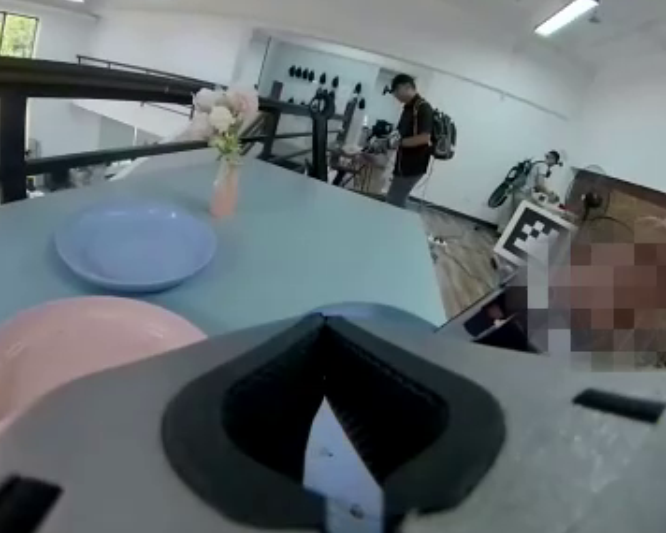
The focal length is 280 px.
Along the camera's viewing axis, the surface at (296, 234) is 656 mm out.
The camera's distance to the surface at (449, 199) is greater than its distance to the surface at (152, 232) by 4026 mm.
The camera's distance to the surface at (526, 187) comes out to 4015 mm.
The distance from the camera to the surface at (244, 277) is 462 mm.
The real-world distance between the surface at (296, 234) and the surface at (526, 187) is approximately 4795 mm.
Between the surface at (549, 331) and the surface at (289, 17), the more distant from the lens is the surface at (289, 17).
